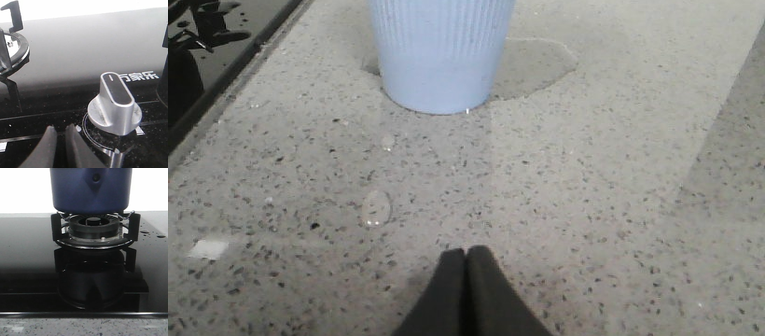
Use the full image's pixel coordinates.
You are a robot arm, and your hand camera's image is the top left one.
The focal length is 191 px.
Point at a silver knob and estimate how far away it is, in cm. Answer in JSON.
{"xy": [115, 105], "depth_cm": 13.2}
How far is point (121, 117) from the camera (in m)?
0.134
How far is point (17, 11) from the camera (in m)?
0.332
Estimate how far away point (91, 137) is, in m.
0.156
